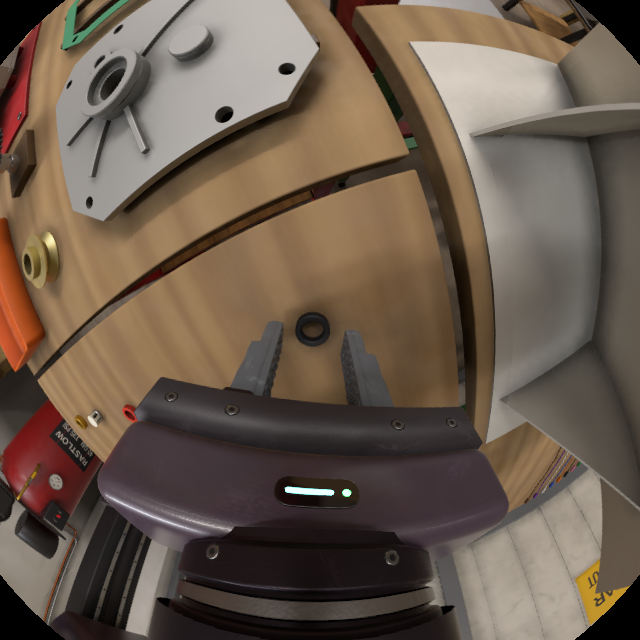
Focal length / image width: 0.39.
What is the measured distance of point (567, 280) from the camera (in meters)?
0.153

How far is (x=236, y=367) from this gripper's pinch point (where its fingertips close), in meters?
0.072

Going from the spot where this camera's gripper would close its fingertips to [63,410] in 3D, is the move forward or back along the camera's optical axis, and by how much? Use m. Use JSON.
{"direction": "forward", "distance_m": 0.076}

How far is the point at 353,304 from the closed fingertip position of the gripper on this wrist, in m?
0.036

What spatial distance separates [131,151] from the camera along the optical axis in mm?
99

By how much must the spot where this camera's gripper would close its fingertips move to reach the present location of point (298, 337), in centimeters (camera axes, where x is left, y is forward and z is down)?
(1.0, 0.5, 0.0)

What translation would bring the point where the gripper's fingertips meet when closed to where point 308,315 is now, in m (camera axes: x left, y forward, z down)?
(0.003, 0.000, -0.015)

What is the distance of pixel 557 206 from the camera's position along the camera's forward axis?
12.6 cm

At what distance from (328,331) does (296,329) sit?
22 millimetres

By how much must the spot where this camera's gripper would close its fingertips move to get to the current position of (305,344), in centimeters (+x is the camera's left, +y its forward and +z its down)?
(0.5, 0.8, 0.5)

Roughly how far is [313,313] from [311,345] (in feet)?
0.075

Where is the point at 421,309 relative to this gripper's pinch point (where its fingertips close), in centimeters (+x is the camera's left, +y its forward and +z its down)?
(-7.9, 0.6, -2.0)

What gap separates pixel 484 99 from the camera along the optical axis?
0.098m

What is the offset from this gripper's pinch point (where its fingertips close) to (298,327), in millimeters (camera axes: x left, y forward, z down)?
(10, 2, -7)

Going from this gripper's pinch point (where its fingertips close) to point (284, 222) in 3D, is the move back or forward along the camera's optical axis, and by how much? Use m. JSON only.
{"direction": "back", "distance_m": 0.018}

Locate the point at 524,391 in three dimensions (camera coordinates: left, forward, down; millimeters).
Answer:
(-224, 197, 78)

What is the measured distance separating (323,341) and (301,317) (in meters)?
0.023

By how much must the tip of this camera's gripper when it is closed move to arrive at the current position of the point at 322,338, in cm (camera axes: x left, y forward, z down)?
(-0.6, 0.6, 0.0)

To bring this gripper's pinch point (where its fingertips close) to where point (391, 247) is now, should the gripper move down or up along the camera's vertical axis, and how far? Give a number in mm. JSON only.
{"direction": "up", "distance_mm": 60}

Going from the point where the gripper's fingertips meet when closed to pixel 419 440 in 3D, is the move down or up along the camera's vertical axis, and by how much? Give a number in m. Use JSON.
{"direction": "down", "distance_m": 0.023}
